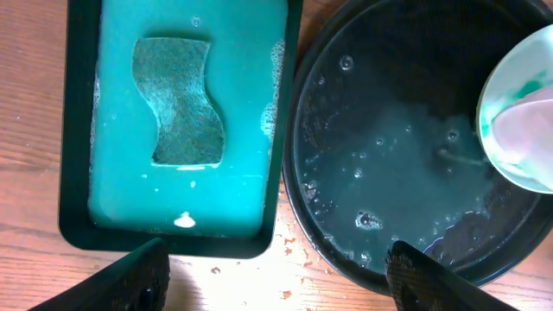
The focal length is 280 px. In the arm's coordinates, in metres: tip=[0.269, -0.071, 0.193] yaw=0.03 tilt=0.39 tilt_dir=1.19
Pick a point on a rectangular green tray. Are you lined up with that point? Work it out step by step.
Rectangular green tray: pixel (242, 130)
Going straight down, the gripper lands at: (246, 169)
Error right in the image ≈ -0.005 m
Error up in the image ≈ 0.041 m
Image right, in the arm's axes = (cos(yaw), sin(yaw)) = (cos(0.03), sin(0.03)) = (1.000, 0.030)
Image up, in the arm's axes = (-sin(yaw), cos(yaw)) = (-0.030, 1.000)
Move = error right * image right + error up * image up = -0.005 * (1.000, 0.030) + 0.041 * (-0.030, 1.000) = (-0.006, 0.041) m
Goal = tip + move = (0.269, -0.071) + (-0.006, 0.041) = (0.263, -0.030) m
Length of the move = sqrt((-0.006)^2 + 0.041^2) = 0.041 m
Lined up (within 0.02 m)? 0.041 >= 0.02, so no
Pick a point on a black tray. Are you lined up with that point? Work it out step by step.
Black tray: pixel (390, 173)
Going straight down, the gripper lands at: (246, 169)
Error right in the image ≈ 0.160 m
Error up in the image ≈ -0.006 m
Image right, in the arm's axes = (cos(yaw), sin(yaw)) = (cos(0.03), sin(0.03)) = (1.000, 0.030)
Image up, in the arm's axes = (-sin(yaw), cos(yaw)) = (-0.030, 1.000)
Move = error right * image right + error up * image up = 0.160 * (1.000, 0.030) + (-0.006) * (-0.030, 1.000) = (0.160, -0.001) m
Goal = tip + move = (0.269, -0.071) + (0.160, -0.001) = (0.429, -0.072) m
Length of the move = sqrt(0.160^2 + (-0.001)^2) = 0.160 m
Lined up (within 0.02 m)? 0.160 >= 0.02, so no
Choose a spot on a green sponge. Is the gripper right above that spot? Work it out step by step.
Green sponge: pixel (180, 102)
Going straight down, the gripper lands at: (246, 169)
Error right in the image ≈ -0.062 m
Error up in the image ≈ 0.067 m
Image right, in the arm's axes = (cos(yaw), sin(yaw)) = (cos(0.03), sin(0.03)) = (1.000, 0.030)
Image up, in the arm's axes = (-sin(yaw), cos(yaw)) = (-0.030, 1.000)
Move = error right * image right + error up * image up = -0.062 * (1.000, 0.030) + 0.067 * (-0.030, 1.000) = (-0.064, 0.065) m
Goal = tip + move = (0.269, -0.071) + (-0.064, 0.065) = (0.205, -0.006) m
Length of the move = sqrt((-0.064)^2 + 0.065^2) = 0.091 m
Lined up (within 0.02 m)? 0.091 >= 0.02, so no
